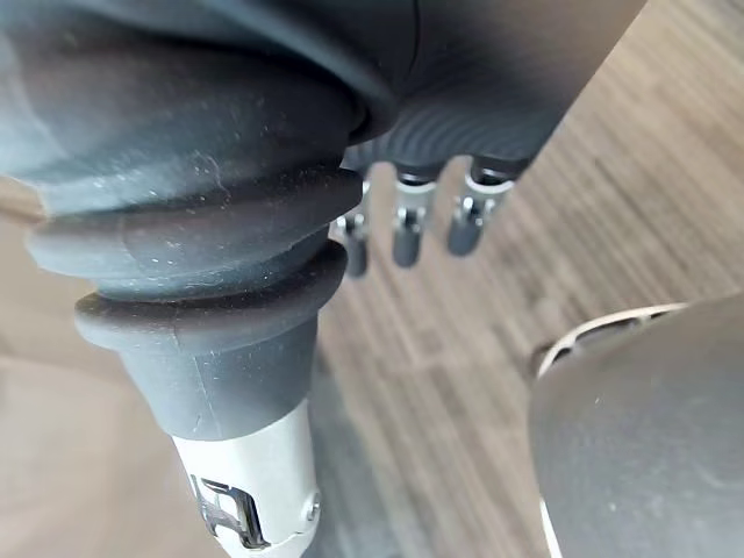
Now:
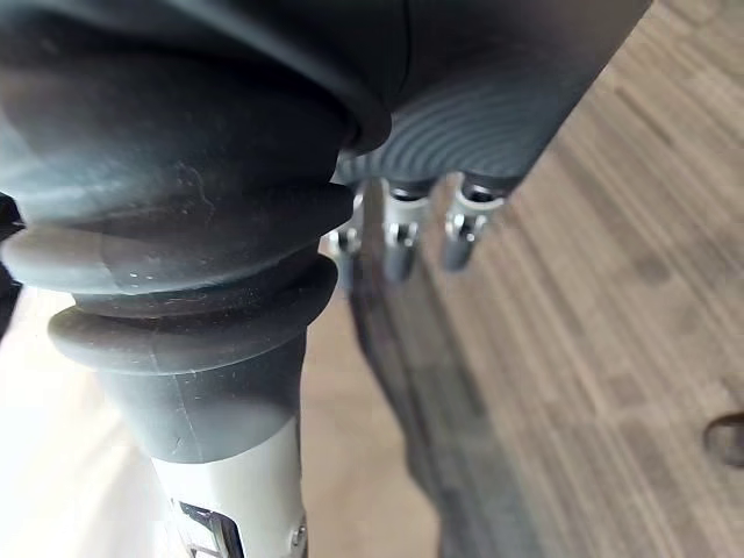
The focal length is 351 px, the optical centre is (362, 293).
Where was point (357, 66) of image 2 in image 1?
on the gripper
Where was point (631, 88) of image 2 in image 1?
hidden
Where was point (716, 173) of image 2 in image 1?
hidden
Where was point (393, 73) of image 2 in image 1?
on the gripper
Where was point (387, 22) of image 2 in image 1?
on the gripper
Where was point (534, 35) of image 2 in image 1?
on the gripper
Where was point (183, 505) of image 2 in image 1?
on the gripper
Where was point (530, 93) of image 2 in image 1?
on the gripper
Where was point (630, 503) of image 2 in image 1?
[435, 431]
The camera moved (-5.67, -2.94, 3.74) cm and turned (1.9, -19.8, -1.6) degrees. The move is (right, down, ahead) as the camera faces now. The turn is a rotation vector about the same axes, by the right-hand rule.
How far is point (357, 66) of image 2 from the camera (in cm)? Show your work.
Match in image 1: it moves with the camera, so can't triangulate
Depth: about 5.3 cm
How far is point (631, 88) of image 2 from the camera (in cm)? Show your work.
Match in image 1: hidden, so can't triangulate
Depth: about 58.9 cm
